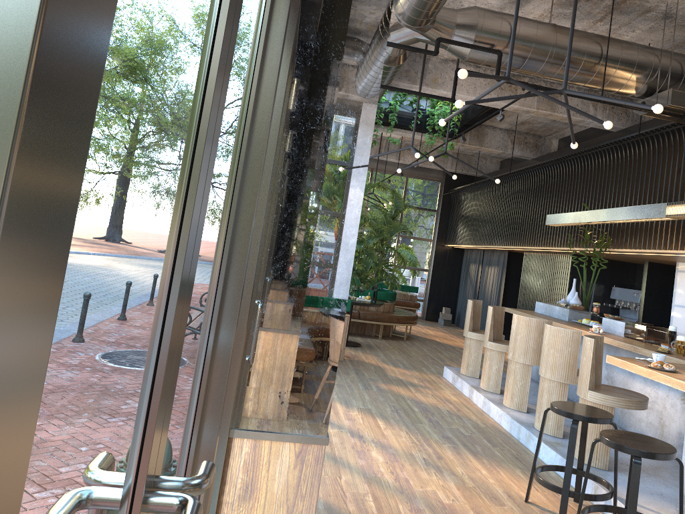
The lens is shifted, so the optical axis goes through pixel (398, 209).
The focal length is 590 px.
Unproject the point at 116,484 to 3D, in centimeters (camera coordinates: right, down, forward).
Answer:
(-33, 32, 69)

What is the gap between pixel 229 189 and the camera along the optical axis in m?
1.43

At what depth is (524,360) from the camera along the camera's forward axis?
20.2ft

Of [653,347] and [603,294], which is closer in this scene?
[653,347]

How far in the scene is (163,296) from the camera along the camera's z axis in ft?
2.62

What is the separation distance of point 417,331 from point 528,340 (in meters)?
7.04

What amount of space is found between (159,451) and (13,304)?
0.80 m

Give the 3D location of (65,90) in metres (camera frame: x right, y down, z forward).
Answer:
(-0.12, -0.04, 0.22)

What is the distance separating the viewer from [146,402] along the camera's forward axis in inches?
31.6

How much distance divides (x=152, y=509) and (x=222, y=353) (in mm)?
735

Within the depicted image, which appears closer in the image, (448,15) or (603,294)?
(448,15)

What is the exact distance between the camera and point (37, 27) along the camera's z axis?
0.19 m

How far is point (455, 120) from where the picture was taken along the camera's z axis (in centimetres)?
1032

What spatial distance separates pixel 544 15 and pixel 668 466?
184 inches

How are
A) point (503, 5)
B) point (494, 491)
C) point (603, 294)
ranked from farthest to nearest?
point (603, 294)
point (503, 5)
point (494, 491)

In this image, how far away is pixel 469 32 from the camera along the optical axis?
558 cm

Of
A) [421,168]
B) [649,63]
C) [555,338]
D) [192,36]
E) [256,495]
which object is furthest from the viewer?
[421,168]

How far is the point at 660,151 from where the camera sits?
723 centimetres

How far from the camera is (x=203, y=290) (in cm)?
122

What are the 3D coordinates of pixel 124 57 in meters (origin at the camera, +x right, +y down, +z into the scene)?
(-0.22, -0.12, 0.47)

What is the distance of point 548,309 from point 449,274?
25.8 feet

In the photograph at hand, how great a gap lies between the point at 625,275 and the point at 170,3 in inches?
414

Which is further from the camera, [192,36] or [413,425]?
[413,425]
